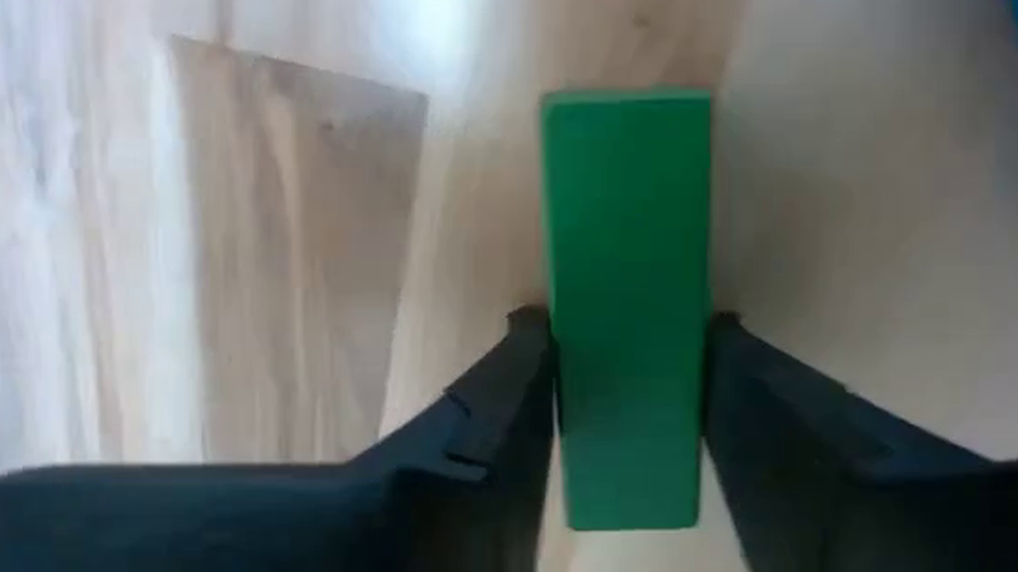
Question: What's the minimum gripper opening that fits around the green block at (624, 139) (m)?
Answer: 0.023 m.

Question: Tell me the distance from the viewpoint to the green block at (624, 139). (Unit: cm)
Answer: 8.2 cm.

